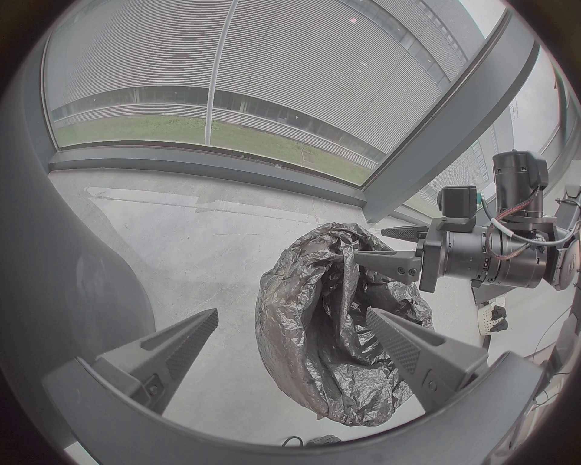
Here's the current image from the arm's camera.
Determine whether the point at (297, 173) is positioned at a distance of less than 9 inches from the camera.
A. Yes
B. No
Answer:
B
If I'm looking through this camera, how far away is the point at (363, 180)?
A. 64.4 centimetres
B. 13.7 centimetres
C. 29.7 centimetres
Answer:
A
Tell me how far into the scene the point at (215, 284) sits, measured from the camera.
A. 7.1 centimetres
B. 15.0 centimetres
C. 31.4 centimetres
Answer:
C
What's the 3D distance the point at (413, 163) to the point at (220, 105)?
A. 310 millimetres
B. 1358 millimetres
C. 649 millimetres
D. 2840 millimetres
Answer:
C
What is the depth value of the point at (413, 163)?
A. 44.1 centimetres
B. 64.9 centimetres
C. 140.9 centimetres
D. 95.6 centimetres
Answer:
A
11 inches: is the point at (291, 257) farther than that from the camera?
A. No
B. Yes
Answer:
A
